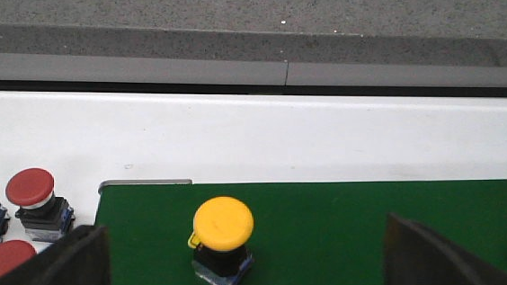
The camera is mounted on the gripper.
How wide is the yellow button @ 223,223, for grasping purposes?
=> Close to 3.8 cm.
